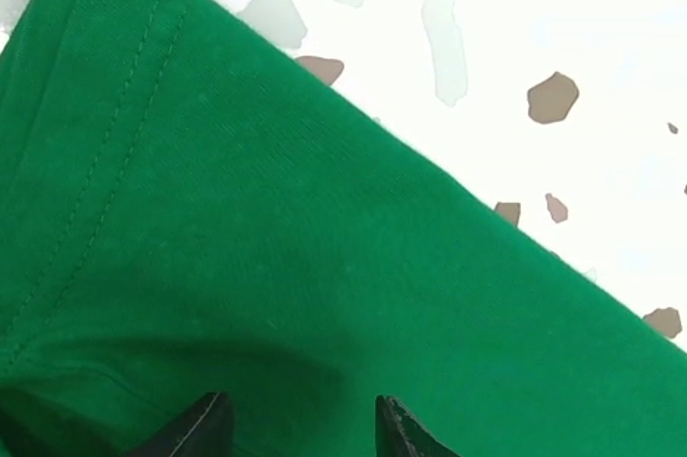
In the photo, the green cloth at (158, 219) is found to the left of the gripper.
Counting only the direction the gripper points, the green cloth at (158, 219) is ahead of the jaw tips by 0.031 m.
